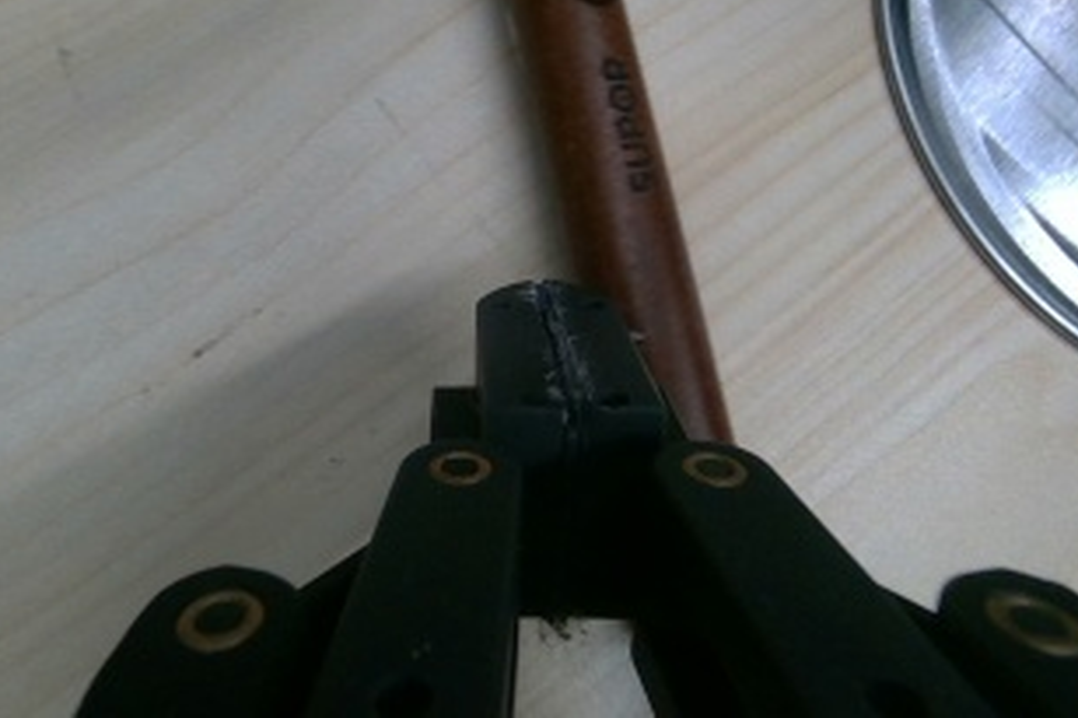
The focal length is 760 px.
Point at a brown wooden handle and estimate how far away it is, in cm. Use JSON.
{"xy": [624, 229], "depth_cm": 9.8}
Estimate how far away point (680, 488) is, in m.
0.070
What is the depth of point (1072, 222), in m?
0.138
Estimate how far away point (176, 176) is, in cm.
12.0
